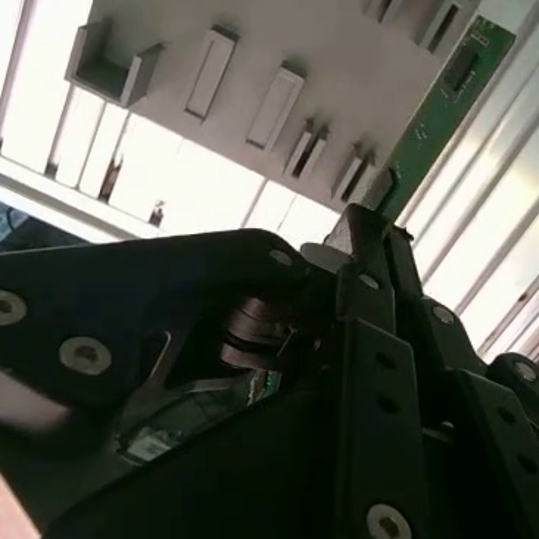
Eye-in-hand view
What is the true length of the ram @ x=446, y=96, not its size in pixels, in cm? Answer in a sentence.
The overall length of the ram @ x=446, y=96 works out to 6.0 cm.

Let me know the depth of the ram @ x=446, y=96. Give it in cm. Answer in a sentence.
From the lens, the ram @ x=446, y=96 is about 16.7 cm away.

